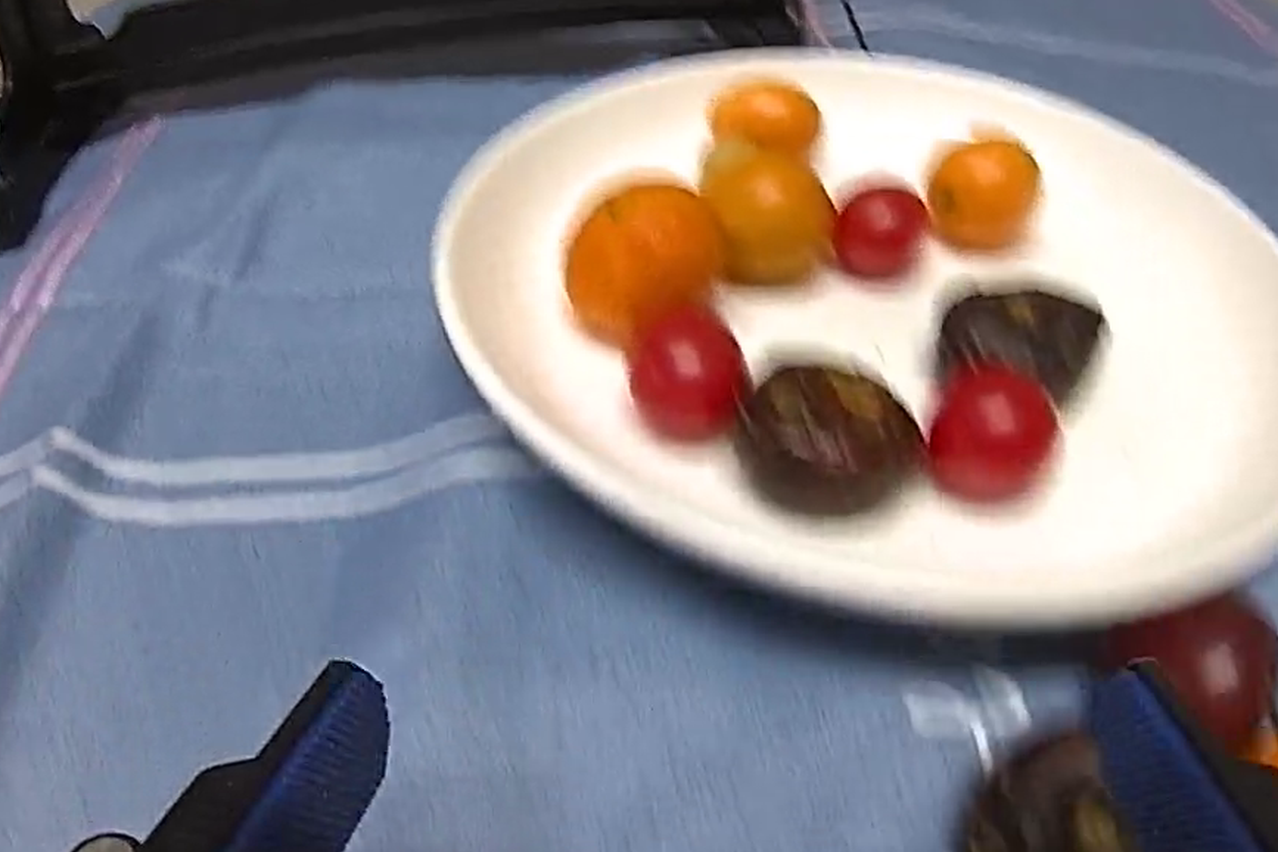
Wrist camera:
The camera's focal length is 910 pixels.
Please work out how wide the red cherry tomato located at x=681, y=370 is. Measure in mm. 26 millimetres
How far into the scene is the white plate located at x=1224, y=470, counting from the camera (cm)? 21.0 centimetres
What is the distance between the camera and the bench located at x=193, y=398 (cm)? 22.0 centimetres
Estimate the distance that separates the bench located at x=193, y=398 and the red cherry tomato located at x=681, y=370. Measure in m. 0.141 metres
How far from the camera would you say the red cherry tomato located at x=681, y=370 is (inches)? 7.8 inches
